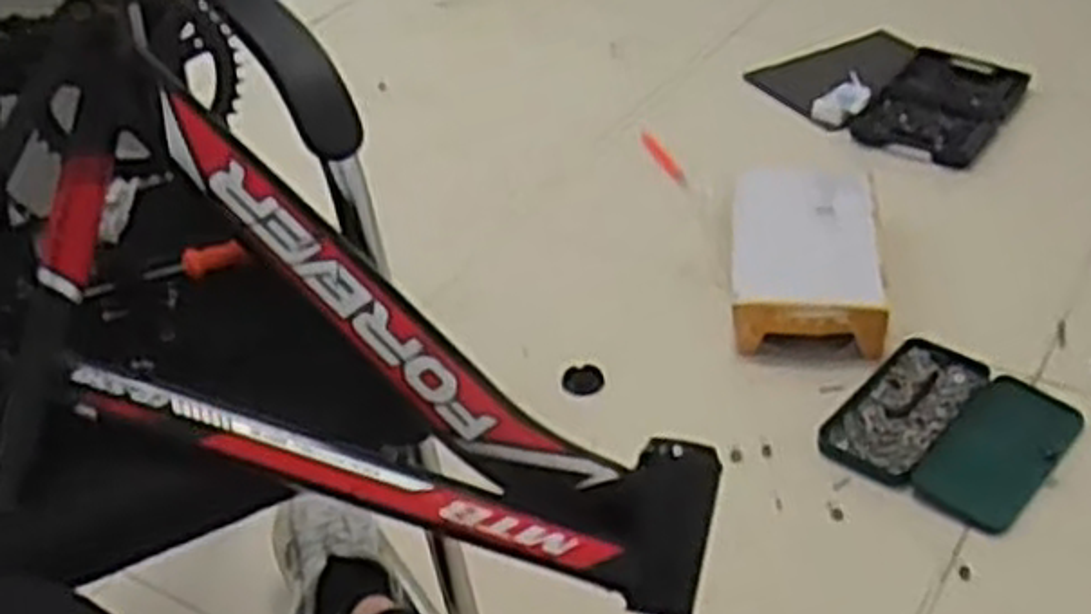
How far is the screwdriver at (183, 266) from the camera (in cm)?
100.6
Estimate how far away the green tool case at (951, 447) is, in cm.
153.1
